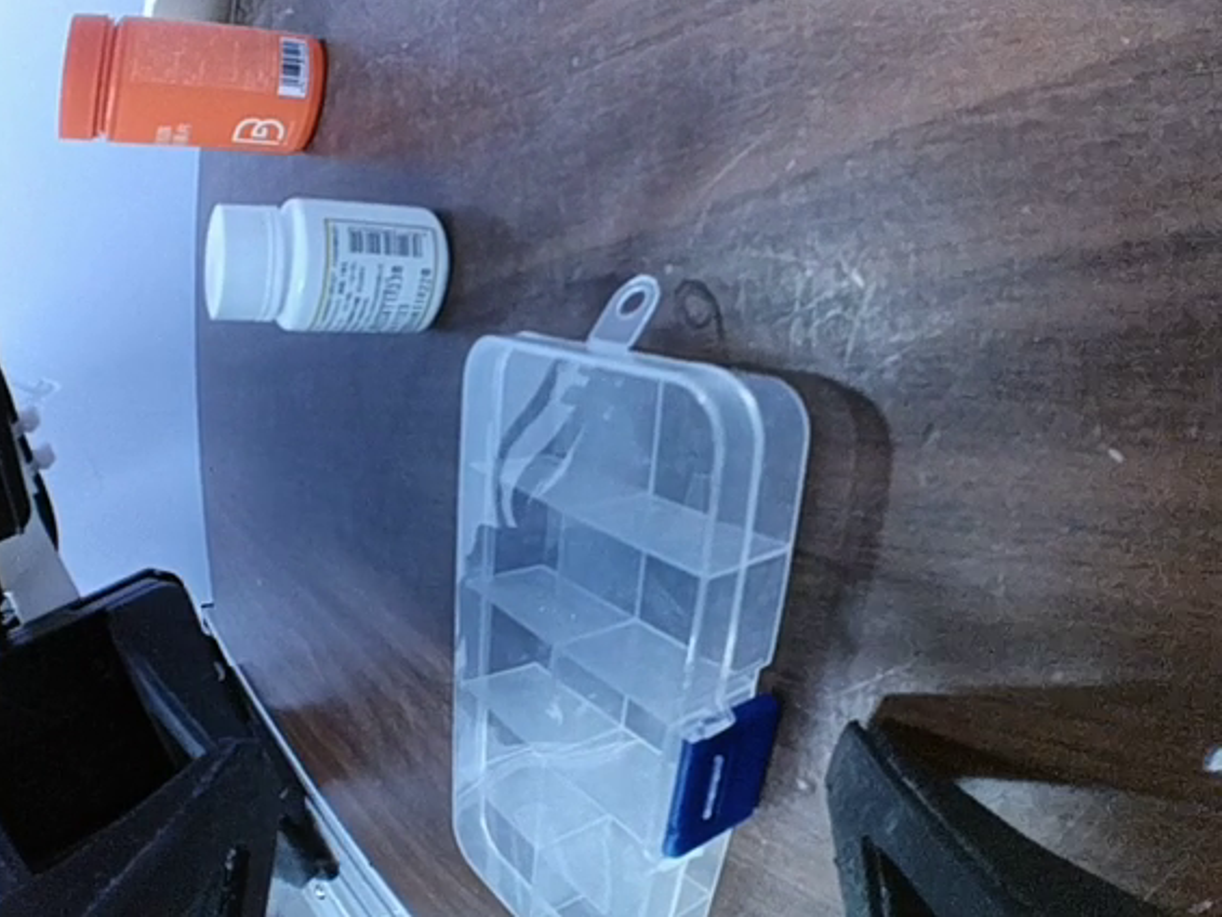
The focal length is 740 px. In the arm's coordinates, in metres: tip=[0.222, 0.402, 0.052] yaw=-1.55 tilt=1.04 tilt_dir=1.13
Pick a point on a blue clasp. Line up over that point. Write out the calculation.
Blue clasp: at (714, 788)
Spot straight below the gripper: (741, 710)
Gap right in the image ≈ 0.007 m (as if seen from straight overhead; perspective puts the point's pixel left of the landing spot)
Gap up in the image ≈ -0.007 m
Image right, in the arm's axes = (cos(yaw), sin(yaw)) = (cos(-1.55), sin(-1.55)) = (0.021, -1.000)
Image up, in the arm's axes = (-sin(yaw), cos(yaw)) = (1.000, 0.021)
Move = gap right * image right + gap up * image up = 0.007 * (0.021, -1.000) + (-0.007) * (1.000, 0.021) = (-0.007, -0.007) m
Goal = tip + move = (0.222, 0.402) + (-0.007, -0.007) = (0.215, 0.395) m
Distance to move = sqrt((-0.007)^2 + (-0.007)^2) = 0.010 m
Lined up to begin with (within 0.02 m)? 0.010 < 0.02, so yes
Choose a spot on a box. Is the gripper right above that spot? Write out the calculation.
Box: at (617, 593)
Spot straight below the gripper: (741, 710)
Gap right in the image ≈ -0.030 m
Gap up in the image ≈ 0.015 m
Image right, in the arm's axes = (cos(yaw), sin(yaw)) = (cos(-1.55), sin(-1.55)) = (0.021, -1.000)
Image up, in the arm's axes = (-sin(yaw), cos(yaw)) = (1.000, 0.021)
Move = gap right * image right + gap up * image up = -0.030 * (0.021, -1.000) + 0.015 * (1.000, 0.021) = (0.014, 0.030) m
Goal = tip + move = (0.222, 0.402) + (0.014, 0.030) = (0.236, 0.432) m
Distance to move = sqrt(0.014^2 + 0.030^2) = 0.033 m
Lined up (within 0.02 m)? 0.033 >= 0.02, so no
